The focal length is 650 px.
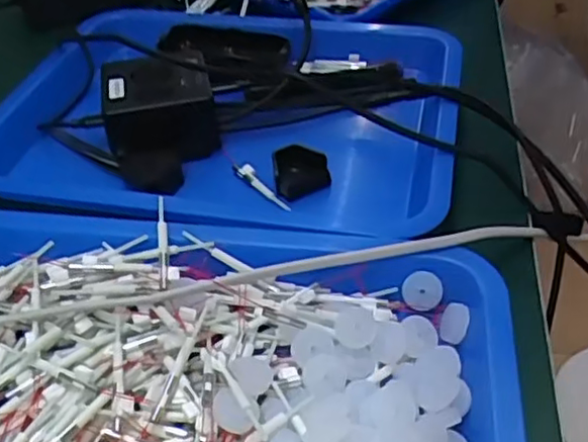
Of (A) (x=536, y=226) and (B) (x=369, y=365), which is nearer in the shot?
(B) (x=369, y=365)

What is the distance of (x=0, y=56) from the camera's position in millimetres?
665

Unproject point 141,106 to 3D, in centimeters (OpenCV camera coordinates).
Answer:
(-10.2, -7.7, 44.1)

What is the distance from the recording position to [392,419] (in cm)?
28.5

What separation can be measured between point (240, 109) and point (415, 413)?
0.292 metres

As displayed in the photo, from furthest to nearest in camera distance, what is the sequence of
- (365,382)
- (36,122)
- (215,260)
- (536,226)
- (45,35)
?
1. (45,35)
2. (36,122)
3. (536,226)
4. (215,260)
5. (365,382)

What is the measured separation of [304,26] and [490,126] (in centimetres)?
17.6

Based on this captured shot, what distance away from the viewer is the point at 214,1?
0.636 meters

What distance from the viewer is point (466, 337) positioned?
13.13 inches

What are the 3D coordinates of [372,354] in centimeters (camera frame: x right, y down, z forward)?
(3.9, 6.6, 32.2)

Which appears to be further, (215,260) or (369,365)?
(215,260)

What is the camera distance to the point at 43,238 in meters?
0.376

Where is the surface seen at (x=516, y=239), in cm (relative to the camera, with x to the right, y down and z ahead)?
(13.2, 1.1, 38.8)

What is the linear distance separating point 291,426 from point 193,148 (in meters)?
0.242

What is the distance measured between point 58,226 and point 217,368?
148 millimetres

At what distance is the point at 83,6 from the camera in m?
0.650

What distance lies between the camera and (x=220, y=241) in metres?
0.364

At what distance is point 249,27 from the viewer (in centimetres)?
56.4

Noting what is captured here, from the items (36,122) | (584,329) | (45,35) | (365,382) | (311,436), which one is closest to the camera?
(311,436)

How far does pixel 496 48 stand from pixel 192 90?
13.38 inches

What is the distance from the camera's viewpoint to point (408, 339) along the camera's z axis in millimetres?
326

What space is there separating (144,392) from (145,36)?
34.7 cm

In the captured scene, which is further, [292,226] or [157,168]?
[157,168]
